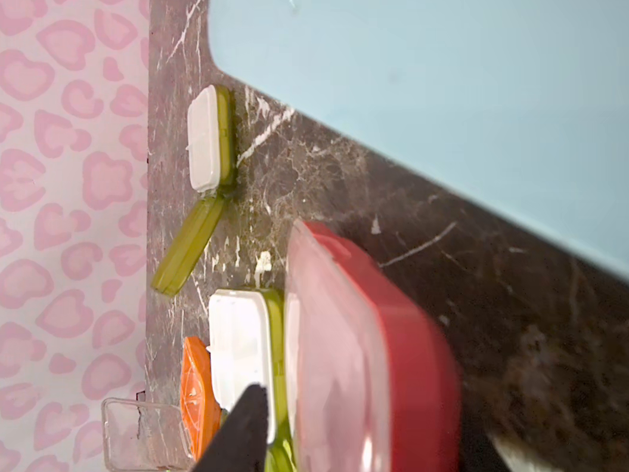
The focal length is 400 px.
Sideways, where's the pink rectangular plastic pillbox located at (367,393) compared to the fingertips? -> Should be 0.4 cm right.
